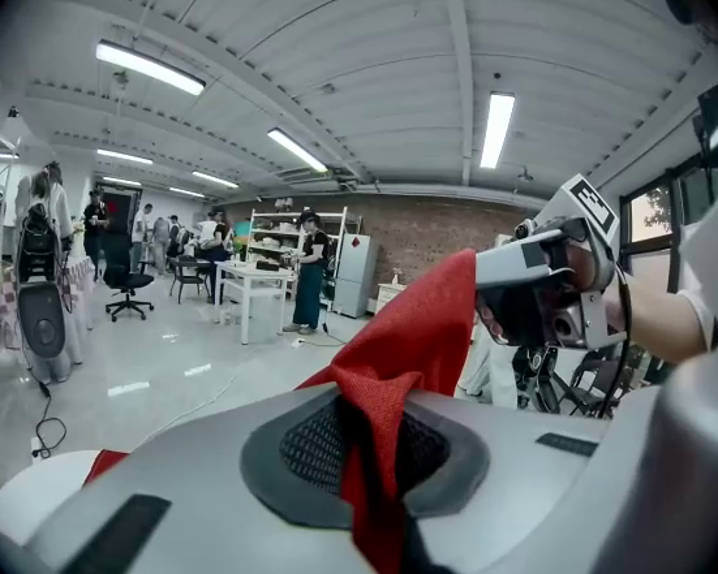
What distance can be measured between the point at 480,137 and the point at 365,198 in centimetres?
238.8

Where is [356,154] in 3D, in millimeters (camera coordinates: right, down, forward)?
(-35, -2221, 2918)

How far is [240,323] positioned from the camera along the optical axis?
2.248m

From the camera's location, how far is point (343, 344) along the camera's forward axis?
2288 mm

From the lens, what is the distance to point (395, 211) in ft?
11.673

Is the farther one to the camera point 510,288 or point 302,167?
point 302,167

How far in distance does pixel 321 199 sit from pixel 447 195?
2722 mm

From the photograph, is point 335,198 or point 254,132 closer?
point 254,132

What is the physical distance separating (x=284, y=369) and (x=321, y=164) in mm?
2857

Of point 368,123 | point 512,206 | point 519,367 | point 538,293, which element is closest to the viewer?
point 538,293

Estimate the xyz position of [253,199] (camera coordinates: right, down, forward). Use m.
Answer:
(-2.824, -2.357, 4.650)

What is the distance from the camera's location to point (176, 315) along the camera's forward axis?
1.931 meters

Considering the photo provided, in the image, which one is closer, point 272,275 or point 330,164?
point 272,275

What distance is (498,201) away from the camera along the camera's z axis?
2595 millimetres

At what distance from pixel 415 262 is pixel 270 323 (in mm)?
2560

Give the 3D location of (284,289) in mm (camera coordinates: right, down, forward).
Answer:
(-829, 29, 2114)

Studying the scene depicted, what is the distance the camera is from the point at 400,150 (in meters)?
2.597

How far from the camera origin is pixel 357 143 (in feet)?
8.547

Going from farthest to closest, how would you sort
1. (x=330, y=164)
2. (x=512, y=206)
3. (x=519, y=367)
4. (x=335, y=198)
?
1. (x=335, y=198)
2. (x=330, y=164)
3. (x=512, y=206)
4. (x=519, y=367)

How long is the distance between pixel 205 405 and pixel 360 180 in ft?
12.869

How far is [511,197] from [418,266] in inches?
74.25

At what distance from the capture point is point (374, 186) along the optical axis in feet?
11.101

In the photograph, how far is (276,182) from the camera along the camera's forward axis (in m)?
4.370
